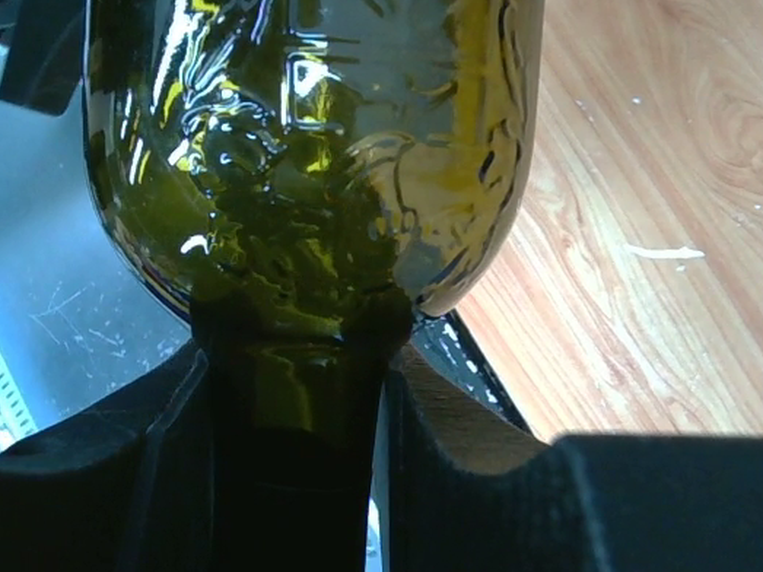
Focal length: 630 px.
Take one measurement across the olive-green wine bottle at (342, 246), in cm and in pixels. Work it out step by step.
Actual size: about 6.6 cm
Edge pixels: (118, 246), (498, 246)
Apparent size = 498 - 118 = 380 px
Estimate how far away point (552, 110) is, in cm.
31.6
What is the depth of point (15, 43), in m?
0.17
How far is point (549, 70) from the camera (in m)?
0.31
